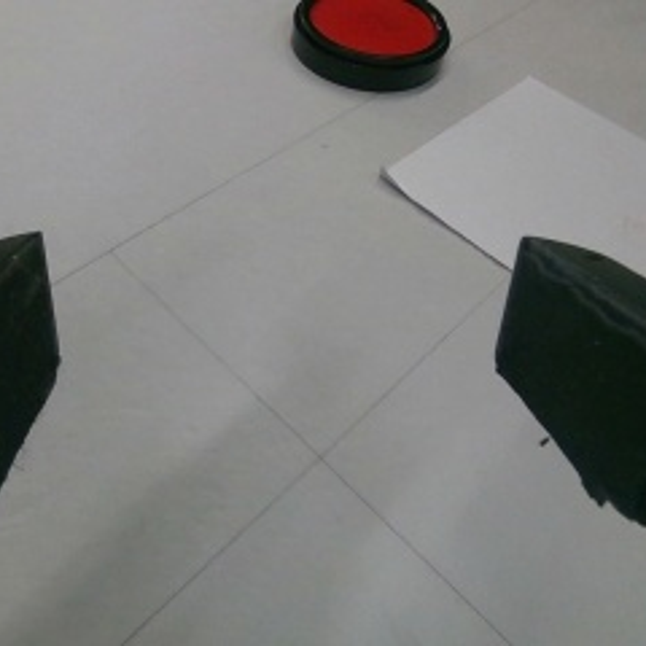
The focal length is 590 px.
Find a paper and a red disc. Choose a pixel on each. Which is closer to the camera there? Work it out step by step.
Paper: pixel (534, 170), depth ≈ 22.6 cm
Red disc: pixel (383, 33), depth ≈ 25.2 cm
Compare the depths: 22.6 < 25.2
Answer: paper
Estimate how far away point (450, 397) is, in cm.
16.7
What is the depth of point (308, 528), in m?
0.143
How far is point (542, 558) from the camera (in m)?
0.143
